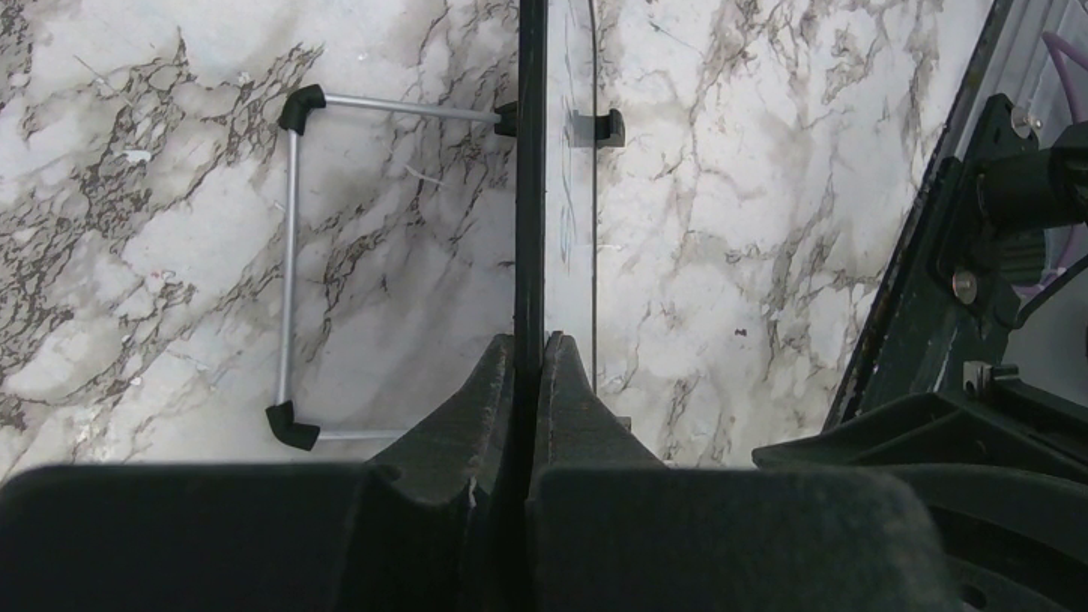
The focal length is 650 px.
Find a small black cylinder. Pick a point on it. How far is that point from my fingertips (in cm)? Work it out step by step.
Where the fingertips would meet: at (533, 350), depth ≈ 14.9 cm
Small black cylinder: at (1025, 203), depth ≈ 49.4 cm
Forward = object depth − fingertip depth = 49.4 − 14.9 = 34.5 cm
Right of the fingertips ≈ 36.0 cm
Down from the fingertips ≈ -6.8 cm
Distance = √(forward² + right² + down²) = √(34.5² + 36.0² + (-6.8)²) = 50.3 cm
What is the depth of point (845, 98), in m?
0.475
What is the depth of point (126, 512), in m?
0.032
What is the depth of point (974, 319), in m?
0.513
